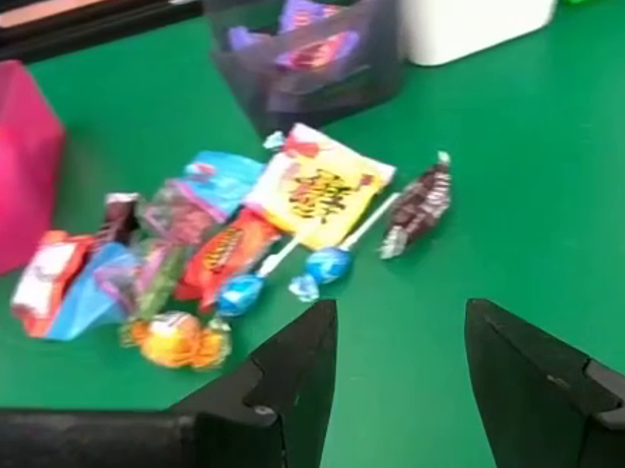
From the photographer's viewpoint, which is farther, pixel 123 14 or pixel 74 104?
pixel 123 14

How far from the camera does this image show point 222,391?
6.4 cm

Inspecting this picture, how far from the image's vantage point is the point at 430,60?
359mm

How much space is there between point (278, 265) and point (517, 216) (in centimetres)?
14.6

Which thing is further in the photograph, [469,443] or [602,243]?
[602,243]

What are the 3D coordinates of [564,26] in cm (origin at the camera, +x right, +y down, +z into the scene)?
(20.0, -16.5, 35.3)

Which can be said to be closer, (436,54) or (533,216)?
(533,216)

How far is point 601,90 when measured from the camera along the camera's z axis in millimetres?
304

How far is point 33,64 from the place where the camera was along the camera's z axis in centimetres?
55.3

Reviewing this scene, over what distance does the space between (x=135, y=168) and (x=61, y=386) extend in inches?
7.03

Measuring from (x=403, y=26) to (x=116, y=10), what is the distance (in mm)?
389

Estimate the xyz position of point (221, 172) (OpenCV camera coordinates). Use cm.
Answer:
(-6.5, -4.4, 33.7)

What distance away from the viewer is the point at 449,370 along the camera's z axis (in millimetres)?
222

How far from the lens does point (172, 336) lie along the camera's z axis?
0.809 ft

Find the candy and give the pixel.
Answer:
[239,232]

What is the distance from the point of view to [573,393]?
59mm

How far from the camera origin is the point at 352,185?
0.296m

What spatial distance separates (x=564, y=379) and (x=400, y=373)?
0.172 m
